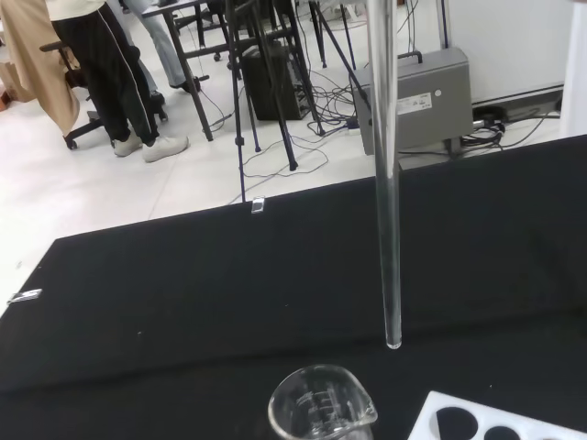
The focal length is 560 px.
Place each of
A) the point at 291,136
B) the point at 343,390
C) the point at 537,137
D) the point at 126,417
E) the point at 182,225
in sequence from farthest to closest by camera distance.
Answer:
the point at 291,136 > the point at 537,137 > the point at 182,225 > the point at 126,417 > the point at 343,390

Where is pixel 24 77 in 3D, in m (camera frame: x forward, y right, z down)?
(3.389, -1.628, -0.862)

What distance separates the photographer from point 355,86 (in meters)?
2.215

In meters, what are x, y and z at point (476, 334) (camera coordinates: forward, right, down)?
(0.542, 0.173, 0.109)

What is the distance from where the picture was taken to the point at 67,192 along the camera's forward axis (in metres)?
3.116

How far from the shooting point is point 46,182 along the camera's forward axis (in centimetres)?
331.1

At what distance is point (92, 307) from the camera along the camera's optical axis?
73.7cm

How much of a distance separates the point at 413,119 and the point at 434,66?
0.704 ft

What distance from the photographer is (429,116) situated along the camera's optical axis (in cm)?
224.7

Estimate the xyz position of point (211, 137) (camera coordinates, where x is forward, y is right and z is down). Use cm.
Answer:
(323.2, -48.9, -48.0)

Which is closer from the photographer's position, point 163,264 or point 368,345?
point 368,345

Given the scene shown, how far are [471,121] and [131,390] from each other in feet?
6.501

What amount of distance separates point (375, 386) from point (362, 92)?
1813 mm

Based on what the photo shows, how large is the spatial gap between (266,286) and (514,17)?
80.39 inches

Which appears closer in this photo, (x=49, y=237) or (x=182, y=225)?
(x=182, y=225)

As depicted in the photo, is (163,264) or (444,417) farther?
(163,264)

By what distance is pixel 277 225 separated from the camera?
0.804 m

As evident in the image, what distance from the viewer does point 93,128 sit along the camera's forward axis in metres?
3.764

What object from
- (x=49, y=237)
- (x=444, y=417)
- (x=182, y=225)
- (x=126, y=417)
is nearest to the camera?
(x=444, y=417)

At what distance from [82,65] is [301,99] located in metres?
1.163

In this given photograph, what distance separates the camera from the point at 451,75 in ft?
7.087

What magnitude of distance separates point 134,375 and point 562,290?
1.485ft

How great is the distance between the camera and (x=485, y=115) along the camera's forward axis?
8.216 ft
